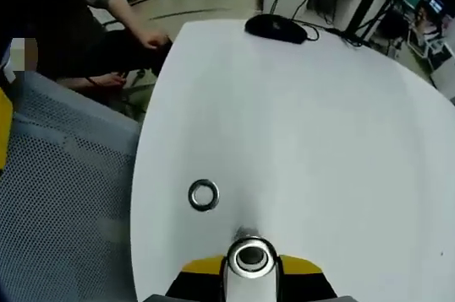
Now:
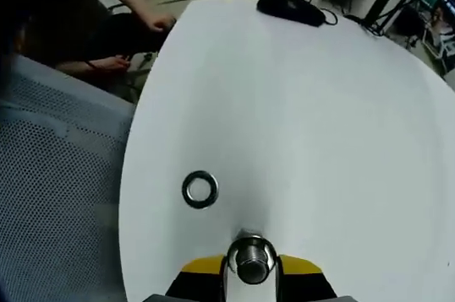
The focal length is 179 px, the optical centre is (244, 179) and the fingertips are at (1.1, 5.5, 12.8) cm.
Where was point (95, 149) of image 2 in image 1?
[105, 163]
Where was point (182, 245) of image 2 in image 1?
[188, 244]
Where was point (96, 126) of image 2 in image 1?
[104, 140]
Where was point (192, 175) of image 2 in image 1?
[196, 182]
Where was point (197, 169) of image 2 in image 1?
[201, 178]
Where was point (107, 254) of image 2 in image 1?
[117, 261]
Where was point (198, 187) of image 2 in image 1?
[202, 193]
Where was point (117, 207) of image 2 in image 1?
[126, 215]
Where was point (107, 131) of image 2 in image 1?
[116, 146]
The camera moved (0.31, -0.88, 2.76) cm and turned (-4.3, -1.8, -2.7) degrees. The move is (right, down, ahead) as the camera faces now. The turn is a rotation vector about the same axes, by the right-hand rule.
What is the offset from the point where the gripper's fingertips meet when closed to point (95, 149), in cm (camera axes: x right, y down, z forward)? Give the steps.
Match in image 1: (105, 163)
Lens distortion: too large to triangulate
Estimated depth: about 15.2 cm
Right of the camera: about -17.3 cm
Down from the camera: about -3.4 cm
From the fingertips = (right, down, depth) - fingertips = (-17.3, -3.4, 15.2) - (1.1, 5.5, 12.8) = (-18.4, -8.9, 2.4) cm
If I closed now, would that point be between the fingertips? no
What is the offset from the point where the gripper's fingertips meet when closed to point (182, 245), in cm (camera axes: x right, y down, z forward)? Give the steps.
Match in image 1: (188, 244)
Lens distortion: small
Without the rotation = (188, 244) rotated by (4.3, 1.8, 2.7) degrees = (193, 226)
Disparity in y = 226 - 245 = -19 px
Pixels from centre = 226 - 179 = 47 px
Depth = (focal length * move down - pixels from centre * move ahead) / disparity = (179 * (-0.88) - 47 * 2.76) / (-19) = (-157.52 - 129.72) / (-19) = -287.24 / (-19) = 15.1 cm
Right of the camera: about -5.8 cm
Down from the camera: about 6.2 cm
From the fingertips = (right, down, depth) - fingertips = (-5.8, 6.2, 15.1) - (1.1, 5.5, 12.8) = (-6.9, 0.7, 2.3) cm
If I closed now, would that point be between the fingertips? no
